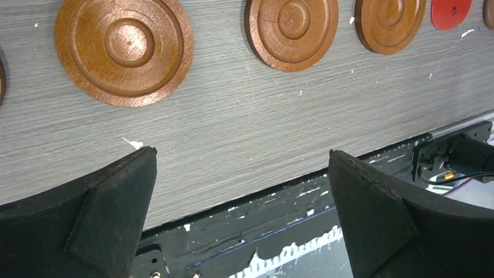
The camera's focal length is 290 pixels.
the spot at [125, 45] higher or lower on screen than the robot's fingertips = higher
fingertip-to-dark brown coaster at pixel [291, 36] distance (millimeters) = 201
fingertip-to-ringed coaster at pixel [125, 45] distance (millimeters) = 159
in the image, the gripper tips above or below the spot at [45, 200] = above
